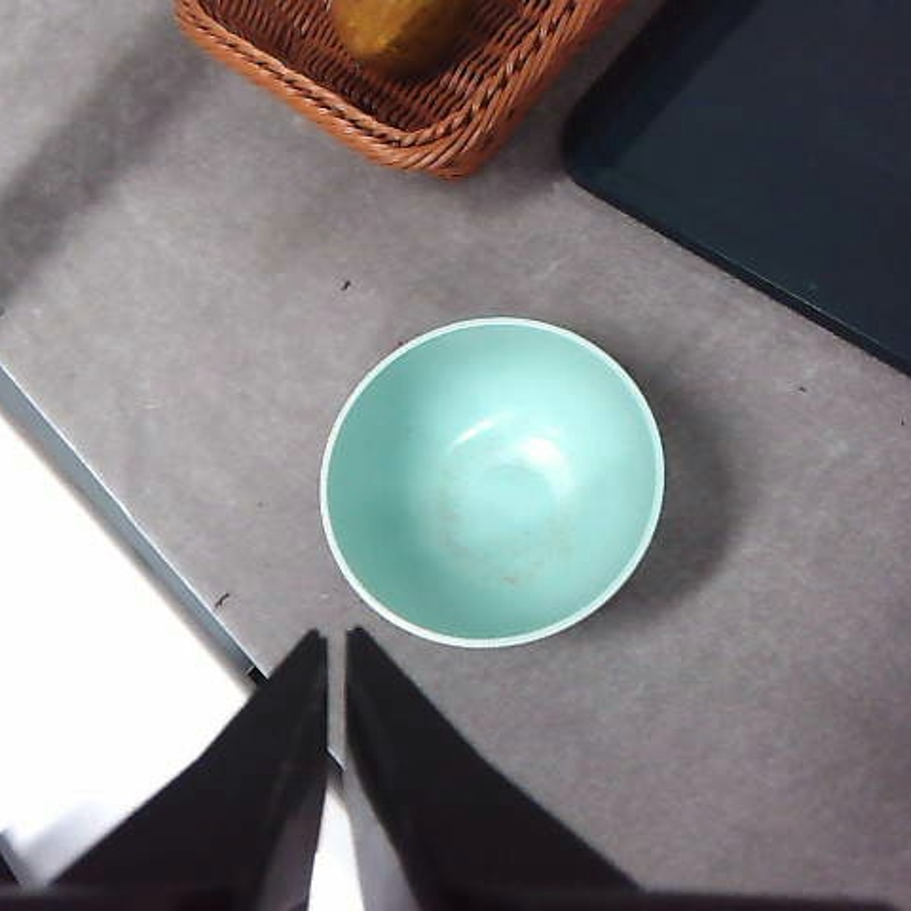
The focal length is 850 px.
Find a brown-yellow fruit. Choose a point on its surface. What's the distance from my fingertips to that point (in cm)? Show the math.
Where the fingertips would meet: pixel (338, 658), depth ≈ 12.3 cm
Brown-yellow fruit: pixel (399, 38), depth ≈ 39.0 cm
Forward = object depth − fingertip depth = 39.0 − 12.3 = 26.7 cm
Right of the fingertips ≈ 3.0 cm
Down from the fingertips ≈ -21.8 cm
Distance = √(forward² + right² + down²) = √(26.7² + 3.0² + (-21.8)²) = 34.6 cm
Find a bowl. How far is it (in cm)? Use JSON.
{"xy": [492, 465], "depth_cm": 34.8}
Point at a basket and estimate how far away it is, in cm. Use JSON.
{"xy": [520, 57], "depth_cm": 33.5}
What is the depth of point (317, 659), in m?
0.111
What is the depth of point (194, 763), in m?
0.085
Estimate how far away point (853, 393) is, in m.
0.316
